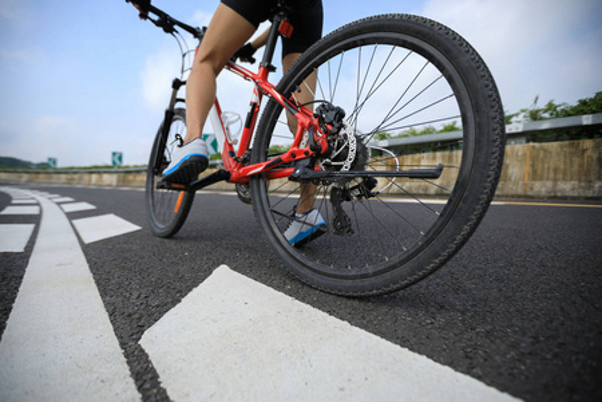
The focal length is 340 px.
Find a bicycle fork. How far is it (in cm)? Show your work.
Location: (167, 125)
Edges: (155, 174), (179, 79)
Apparent span = √((179 - 155)² + (174 - 79)²) = 98 px
Real span ≈ 49.0 cm
Distance from the camera = focal length · real span / apparent span = 340 · 49.0 / 98 = 170.0 cm
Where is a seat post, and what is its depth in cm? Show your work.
Location: (272, 42)
Edges: (265, 67), (280, 12)
Apparent span = √((280 - 265)² + (67 - 12)²) = 57 px
Real span ≈ 19.4 cm
Distance from the camera = focal length · real span / apparent span = 340 · 19.4 / 57 = 115.7 cm
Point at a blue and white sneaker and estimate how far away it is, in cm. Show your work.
Location: (187, 162)
Edges: (169, 181), (205, 144)
Apparent span = √((205 - 169)² + (181 - 144)²) = 52 px
Real span ≈ 18.7 cm
Distance from the camera = focal length · real span / apparent span = 340 · 18.7 / 52 = 122.3 cm
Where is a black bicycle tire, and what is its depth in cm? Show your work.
Location: (468, 194)
Edges: (348, 294), (455, 34)
Apparent span = √((455 - 348)² + (294 - 34)²) = 281 px
Real span ≈ 61.2 cm
Distance from the camera = focal length · real span / apparent span = 340 · 61.2 / 281 = 74.0 cm
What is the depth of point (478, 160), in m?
0.717
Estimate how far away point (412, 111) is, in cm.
101.7
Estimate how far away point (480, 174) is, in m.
0.710
